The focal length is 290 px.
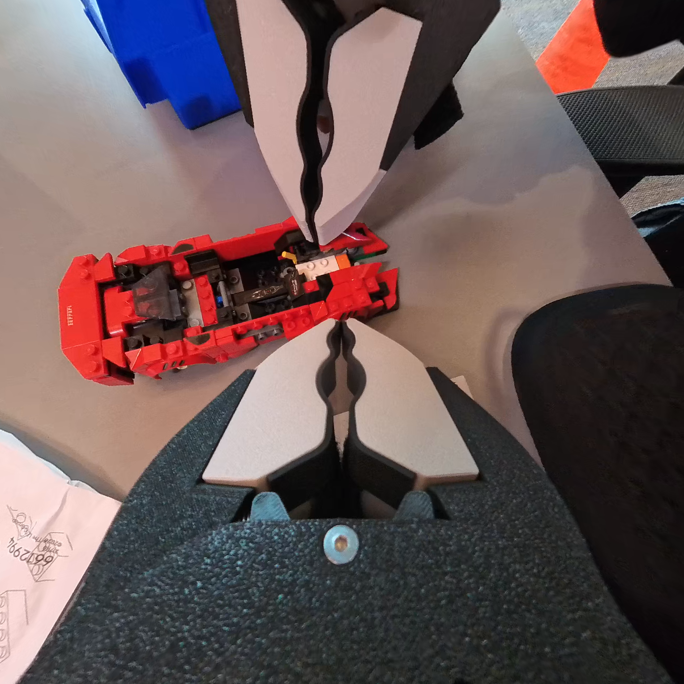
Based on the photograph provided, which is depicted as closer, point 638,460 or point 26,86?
point 638,460

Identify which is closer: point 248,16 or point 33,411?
point 248,16

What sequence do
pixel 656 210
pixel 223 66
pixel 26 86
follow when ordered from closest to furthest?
pixel 223 66 < pixel 26 86 < pixel 656 210

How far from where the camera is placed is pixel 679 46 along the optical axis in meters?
1.30

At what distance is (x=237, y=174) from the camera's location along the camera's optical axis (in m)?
0.21

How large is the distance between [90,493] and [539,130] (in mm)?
368

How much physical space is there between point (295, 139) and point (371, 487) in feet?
0.43

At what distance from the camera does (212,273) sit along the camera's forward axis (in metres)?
0.16

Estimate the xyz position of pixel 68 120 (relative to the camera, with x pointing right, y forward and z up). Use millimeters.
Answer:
(-206, 219, 167)

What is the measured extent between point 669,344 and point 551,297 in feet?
0.19

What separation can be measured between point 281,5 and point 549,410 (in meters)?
0.20

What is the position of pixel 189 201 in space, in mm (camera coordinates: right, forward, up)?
(-105, 200, 96)

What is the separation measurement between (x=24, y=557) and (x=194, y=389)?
0.330ft

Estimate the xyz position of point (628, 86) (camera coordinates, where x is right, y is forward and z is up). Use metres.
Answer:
(0.277, 0.282, 0.247)

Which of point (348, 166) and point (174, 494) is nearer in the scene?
point (174, 494)

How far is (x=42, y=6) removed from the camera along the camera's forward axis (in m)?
0.26

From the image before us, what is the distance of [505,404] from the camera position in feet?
0.53

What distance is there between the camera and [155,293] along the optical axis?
0.14m

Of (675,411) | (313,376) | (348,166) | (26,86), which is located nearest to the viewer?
(313,376)

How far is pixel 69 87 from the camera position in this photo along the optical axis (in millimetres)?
229

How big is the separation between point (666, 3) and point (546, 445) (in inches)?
8.88

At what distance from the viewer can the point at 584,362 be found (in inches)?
5.94

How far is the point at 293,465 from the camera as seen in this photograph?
0.07m
